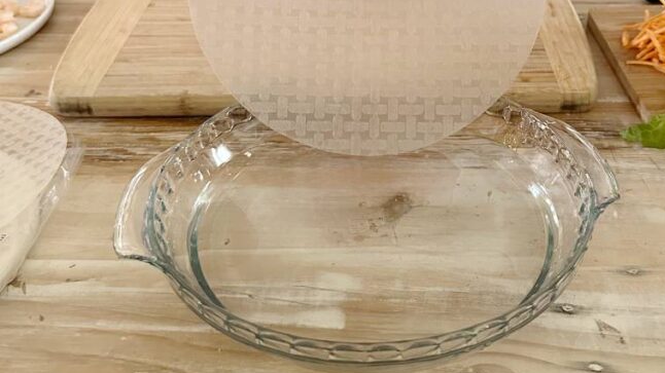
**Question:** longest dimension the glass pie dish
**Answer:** 26.3 centimeters

